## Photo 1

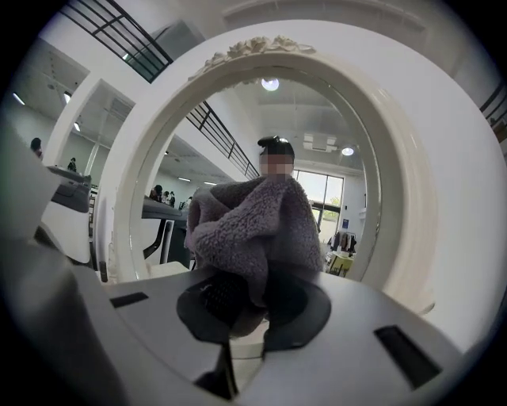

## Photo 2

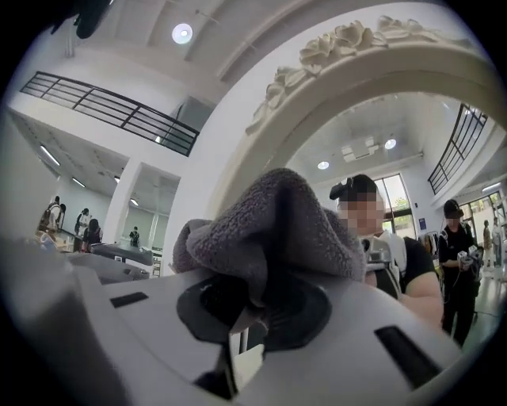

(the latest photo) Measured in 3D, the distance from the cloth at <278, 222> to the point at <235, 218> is 3.1 cm.
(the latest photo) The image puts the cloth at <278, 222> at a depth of 8.7 cm.
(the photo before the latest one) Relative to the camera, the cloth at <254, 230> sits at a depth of 7.4 cm.
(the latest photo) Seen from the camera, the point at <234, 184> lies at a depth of 14.5 cm.
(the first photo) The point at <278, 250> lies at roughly 8.7 cm from the camera.
